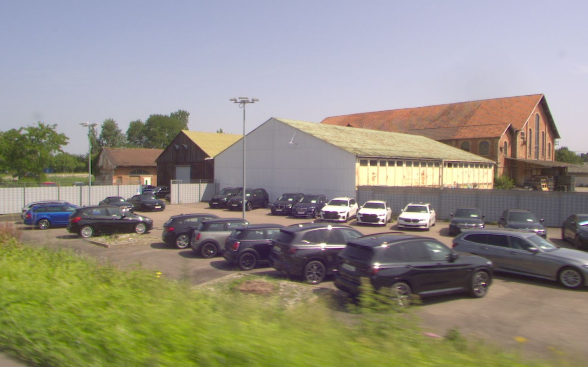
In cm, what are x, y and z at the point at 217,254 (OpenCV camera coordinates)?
(-317, 285, 1739)

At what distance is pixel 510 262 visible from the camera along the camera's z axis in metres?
13.6

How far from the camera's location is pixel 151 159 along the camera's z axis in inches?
2647

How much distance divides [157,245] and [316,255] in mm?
9637

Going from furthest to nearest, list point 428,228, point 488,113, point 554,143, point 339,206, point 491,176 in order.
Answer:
1. point 554,143
2. point 488,113
3. point 491,176
4. point 339,206
5. point 428,228

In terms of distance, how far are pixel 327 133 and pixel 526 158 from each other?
3724 centimetres

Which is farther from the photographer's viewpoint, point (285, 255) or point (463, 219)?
point (463, 219)

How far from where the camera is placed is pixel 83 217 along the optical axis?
21.6 meters

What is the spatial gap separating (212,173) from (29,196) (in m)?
18.7

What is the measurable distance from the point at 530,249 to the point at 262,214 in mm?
22652

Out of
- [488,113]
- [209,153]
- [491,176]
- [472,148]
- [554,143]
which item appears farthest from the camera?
[554,143]

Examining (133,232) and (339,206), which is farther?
(339,206)

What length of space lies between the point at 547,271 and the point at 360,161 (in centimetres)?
2186

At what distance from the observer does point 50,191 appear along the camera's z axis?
35.9 m

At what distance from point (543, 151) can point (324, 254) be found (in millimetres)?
67098

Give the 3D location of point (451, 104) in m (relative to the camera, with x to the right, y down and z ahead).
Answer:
(28.01, -13.53, 73.97)

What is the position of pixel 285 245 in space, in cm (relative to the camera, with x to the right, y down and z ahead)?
(-27, 180, 1276)

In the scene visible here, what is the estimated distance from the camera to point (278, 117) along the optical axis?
4082cm

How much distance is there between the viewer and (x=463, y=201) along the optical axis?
2967 cm

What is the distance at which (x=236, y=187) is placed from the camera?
45.4 m

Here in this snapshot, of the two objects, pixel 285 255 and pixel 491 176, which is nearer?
pixel 285 255

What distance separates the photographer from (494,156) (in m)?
55.0

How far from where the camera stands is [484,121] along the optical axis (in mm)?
63274
